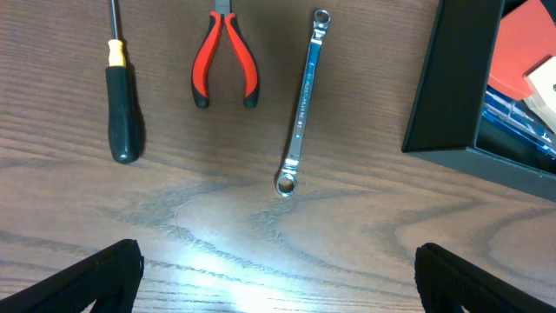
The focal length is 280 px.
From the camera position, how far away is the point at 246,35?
0.248 m

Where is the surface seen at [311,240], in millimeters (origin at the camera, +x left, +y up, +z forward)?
(-27, -73, 246)

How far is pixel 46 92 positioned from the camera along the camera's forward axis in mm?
226

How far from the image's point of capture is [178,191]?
0.770ft

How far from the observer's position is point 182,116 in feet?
0.781

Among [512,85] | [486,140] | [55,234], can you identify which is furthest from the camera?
[486,140]

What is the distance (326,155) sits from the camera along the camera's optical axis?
0.252 metres

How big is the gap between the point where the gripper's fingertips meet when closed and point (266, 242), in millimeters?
152

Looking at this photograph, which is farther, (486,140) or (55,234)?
(486,140)

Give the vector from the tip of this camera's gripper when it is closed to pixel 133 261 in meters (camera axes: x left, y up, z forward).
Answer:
(0.047, 0.000, -0.005)

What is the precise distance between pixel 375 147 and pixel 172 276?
8.18 inches

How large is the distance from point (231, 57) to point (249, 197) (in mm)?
122

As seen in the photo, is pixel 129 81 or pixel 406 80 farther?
pixel 406 80

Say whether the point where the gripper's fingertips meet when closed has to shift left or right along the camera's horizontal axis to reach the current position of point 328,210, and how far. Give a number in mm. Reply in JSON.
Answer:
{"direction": "right", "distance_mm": 44}

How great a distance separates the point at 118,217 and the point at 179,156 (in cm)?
6.9

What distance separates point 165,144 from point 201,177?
40 millimetres

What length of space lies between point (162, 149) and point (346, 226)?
0.171m

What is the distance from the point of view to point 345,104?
25.6 cm

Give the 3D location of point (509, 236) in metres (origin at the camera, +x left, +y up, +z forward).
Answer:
(-0.222, -0.077, 0.270)

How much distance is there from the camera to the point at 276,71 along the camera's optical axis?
9.84 inches

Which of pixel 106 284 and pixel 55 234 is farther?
pixel 55 234

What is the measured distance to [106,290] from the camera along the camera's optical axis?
3.06 inches

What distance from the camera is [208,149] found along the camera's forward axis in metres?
0.239

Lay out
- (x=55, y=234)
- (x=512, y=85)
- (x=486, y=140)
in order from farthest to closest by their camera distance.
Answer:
1. (x=486, y=140)
2. (x=512, y=85)
3. (x=55, y=234)

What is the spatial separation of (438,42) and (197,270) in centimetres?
29.3

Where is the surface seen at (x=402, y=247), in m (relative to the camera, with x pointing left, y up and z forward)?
(-0.112, -0.082, 0.257)

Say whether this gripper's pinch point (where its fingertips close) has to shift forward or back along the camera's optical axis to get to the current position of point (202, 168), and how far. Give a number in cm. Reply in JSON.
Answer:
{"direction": "forward", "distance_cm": 14.3}
